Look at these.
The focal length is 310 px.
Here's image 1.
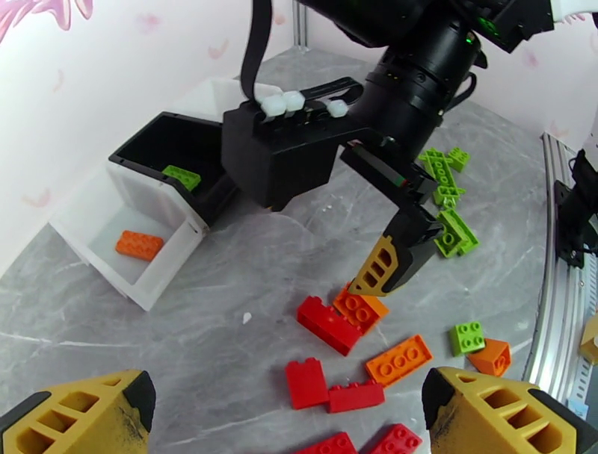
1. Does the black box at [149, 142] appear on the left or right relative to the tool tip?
left
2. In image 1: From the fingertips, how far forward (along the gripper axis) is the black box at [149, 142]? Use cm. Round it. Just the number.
38
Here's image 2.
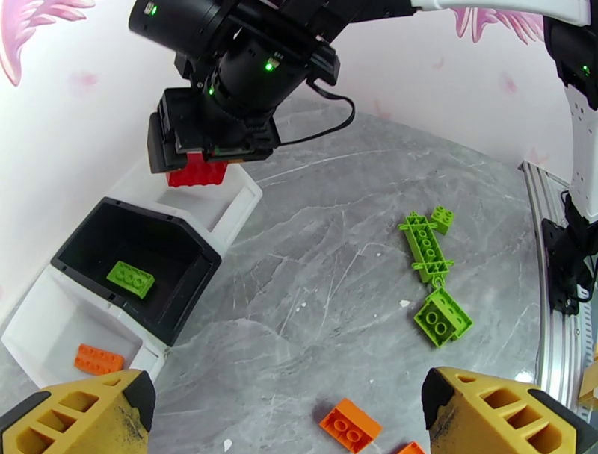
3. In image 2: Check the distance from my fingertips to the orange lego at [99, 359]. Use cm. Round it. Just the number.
30
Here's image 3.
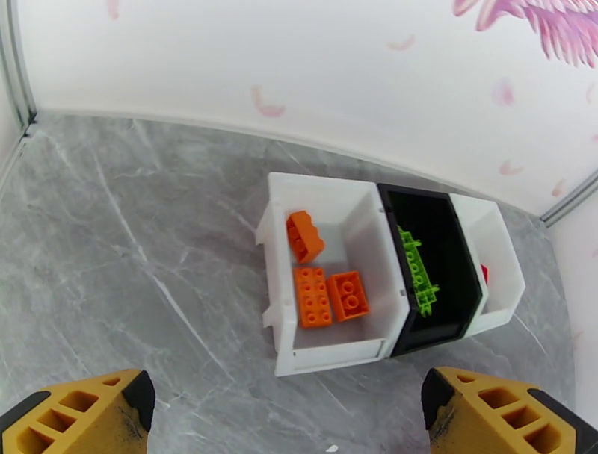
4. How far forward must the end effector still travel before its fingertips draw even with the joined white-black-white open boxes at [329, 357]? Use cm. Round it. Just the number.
13
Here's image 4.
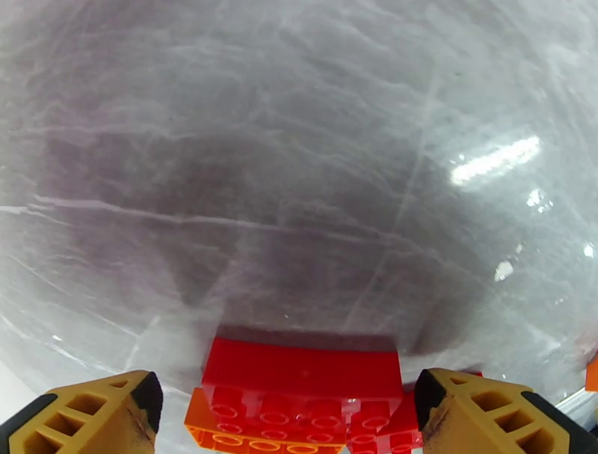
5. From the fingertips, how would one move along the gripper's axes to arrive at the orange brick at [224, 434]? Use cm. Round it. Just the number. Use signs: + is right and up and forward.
(-3, -3, -1)
